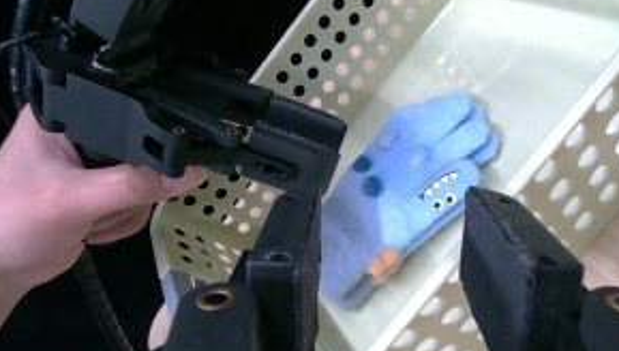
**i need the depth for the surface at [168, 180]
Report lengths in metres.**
I'd estimate 0.223 m.

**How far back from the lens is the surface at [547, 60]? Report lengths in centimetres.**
It's roughly 25.1 cm from the lens.

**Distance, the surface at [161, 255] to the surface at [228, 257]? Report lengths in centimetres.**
They're about 5.3 cm apart.

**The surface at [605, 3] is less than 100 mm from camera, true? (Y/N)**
N

